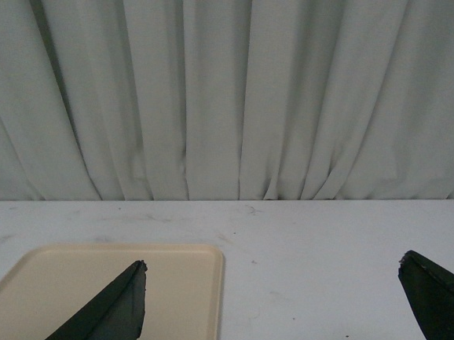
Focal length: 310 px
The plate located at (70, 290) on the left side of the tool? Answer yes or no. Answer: Yes.
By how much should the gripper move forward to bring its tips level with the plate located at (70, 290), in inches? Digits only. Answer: 8.7
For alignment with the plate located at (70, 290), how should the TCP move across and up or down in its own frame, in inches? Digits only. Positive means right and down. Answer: -9.2, 10.1
